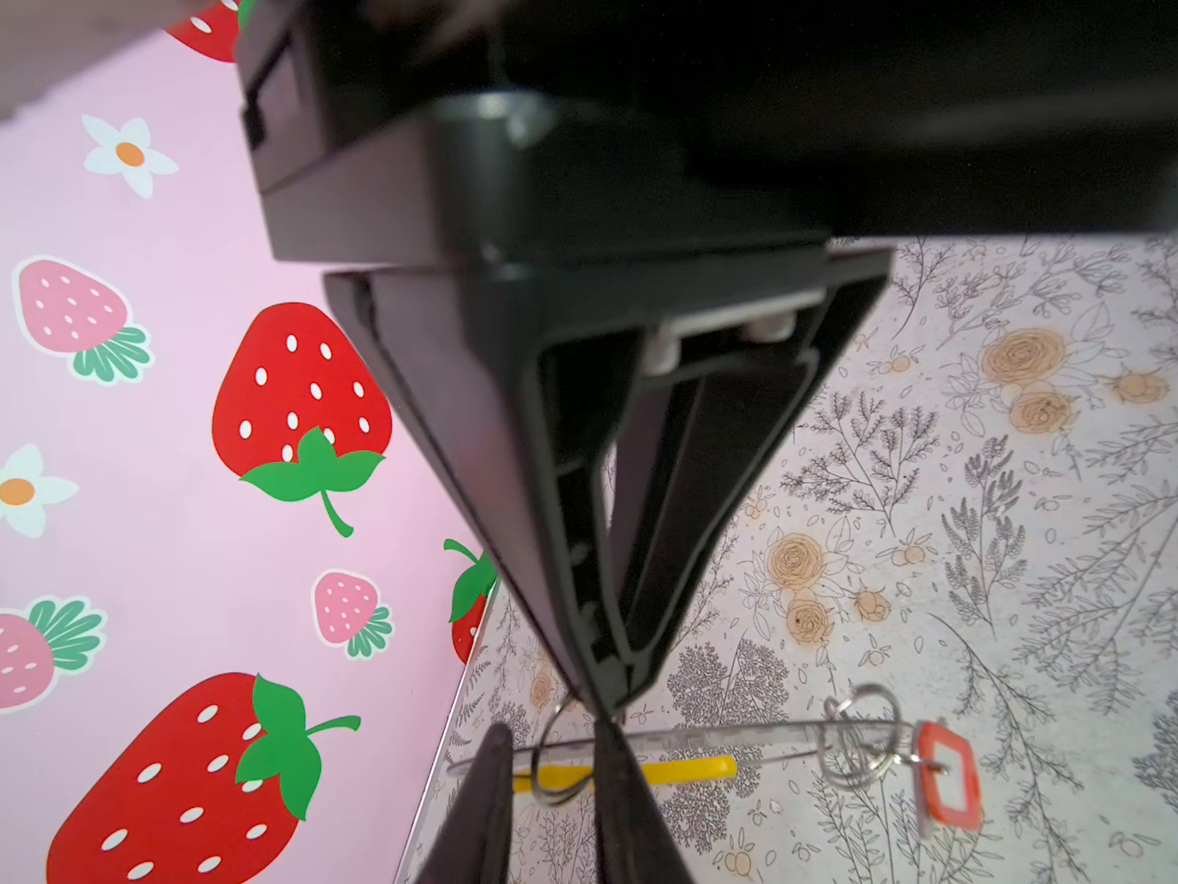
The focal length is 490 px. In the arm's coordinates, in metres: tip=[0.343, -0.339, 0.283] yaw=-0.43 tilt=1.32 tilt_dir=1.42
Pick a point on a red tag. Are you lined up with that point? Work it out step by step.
Red tag: at (947, 787)
Where the gripper would land, going straight down: (954, 859)
Error right in the image ≈ 0.010 m
Error up in the image ≈ 0.027 m
Image right, in the arm's axes = (cos(yaw), sin(yaw)) = (cos(-0.43), sin(-0.43)) = (0.909, -0.417)
Image up, in the arm's axes = (-sin(yaw), cos(yaw)) = (0.417, 0.909)
Move = error right · image right + error up · image up = 0.010 · (0.909, -0.417) + 0.027 · (0.417, 0.909) = (0.020, 0.020) m
New position = tip + move = (0.343, -0.339) + (0.020, 0.020) = (0.363, -0.319) m
Length of the move = √(0.020² + 0.020²) = 0.028 m
Lined up (within 0.02 m)? 0.028 ≥ 0.02, so no
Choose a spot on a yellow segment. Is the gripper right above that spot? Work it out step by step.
Yellow segment: at (702, 768)
Where the gripper would land, going straight down: (954, 859)
Error right in the image ≈ -0.120 m
Error up in the image ≈ 0.053 m
Image right, in the arm's axes = (cos(yaw), sin(yaw)) = (cos(-0.43), sin(-0.43)) = (0.909, -0.417)
Image up, in the arm's axes = (-sin(yaw), cos(yaw)) = (0.417, 0.909)
Move = error right · image right + error up · image up = -0.120 · (0.909, -0.417) + 0.053 · (0.417, 0.909) = (-0.087, 0.098) m
New position = tip + move = (0.343, -0.339) + (-0.087, 0.098) = (0.256, -0.241) m
Length of the move = √((-0.087)² + 0.098²) = 0.131 m
Lined up (within 0.02 m)? 0.131 ≥ 0.02, so no
